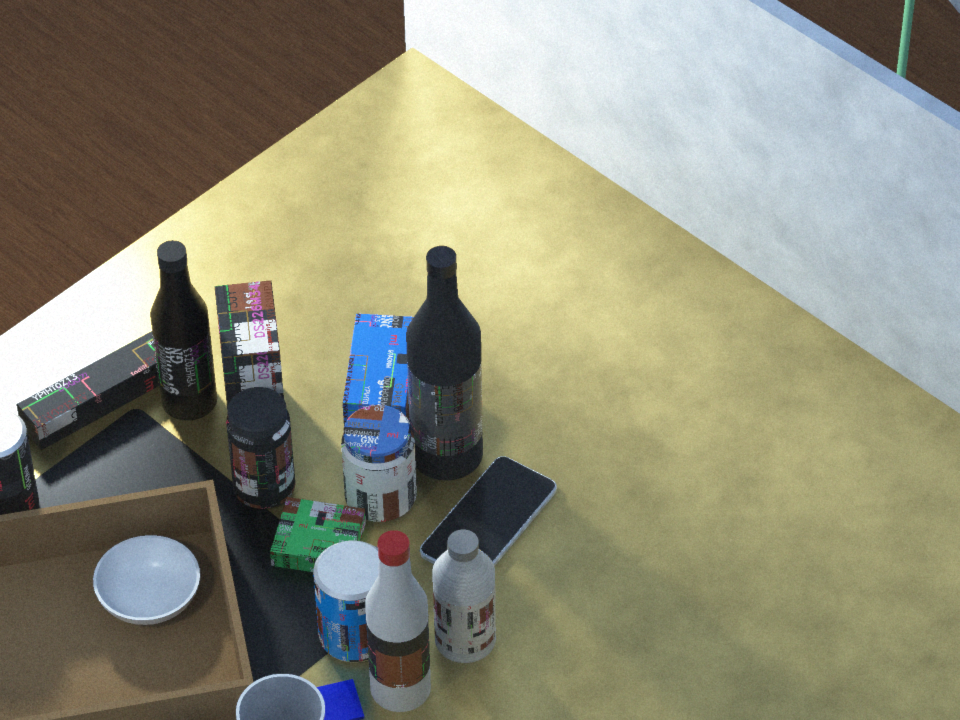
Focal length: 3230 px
What is the depth value of the bottle near <464, 600>? 3.14 m
Where along the depth axis is the jar near <260, 447>, counting from the camera? 3.27 m
Which one's nearer, the spot at <26, 433> or the spot at <196, 86>? the spot at <26, 433>
What distance separates the box near <313, 531> from the camera? 3.29 m
